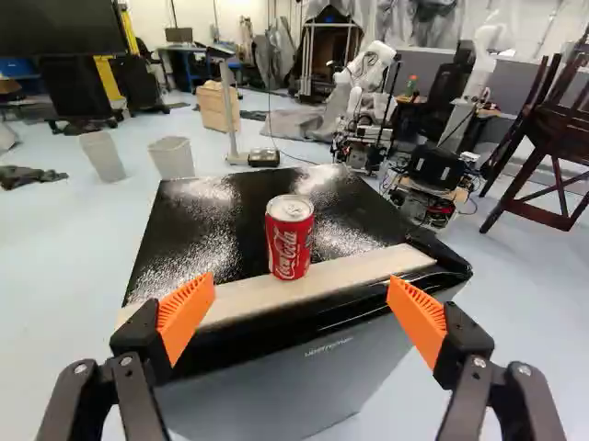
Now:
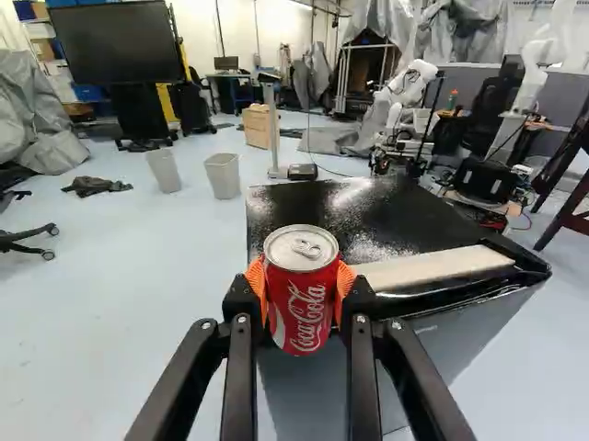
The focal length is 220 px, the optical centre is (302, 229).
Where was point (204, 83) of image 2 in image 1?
[154, 56]
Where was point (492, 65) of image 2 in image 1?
[447, 51]
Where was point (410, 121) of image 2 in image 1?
[371, 106]
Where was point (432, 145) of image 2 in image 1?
[390, 131]
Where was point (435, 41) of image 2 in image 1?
[396, 24]
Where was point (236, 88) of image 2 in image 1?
[191, 63]
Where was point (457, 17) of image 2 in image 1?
[418, 0]
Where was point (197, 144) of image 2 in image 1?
[146, 126]
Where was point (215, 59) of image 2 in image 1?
[167, 30]
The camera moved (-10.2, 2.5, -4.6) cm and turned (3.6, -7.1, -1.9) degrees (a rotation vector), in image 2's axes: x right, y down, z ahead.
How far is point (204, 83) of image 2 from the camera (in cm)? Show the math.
In image 1: (154, 56)
Lens distortion: small
Corrected for the turn = (154, 56) rotated by (-3.6, 7.1, 1.9) degrees = (201, 84)
Disparity in x = 201 - 204 = -3 px, too small to triangulate
Depth ≈ 618.3 cm
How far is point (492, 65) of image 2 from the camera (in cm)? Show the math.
In image 1: (447, 51)
Lens distortion: too large to triangulate
Depth ≈ 259.3 cm
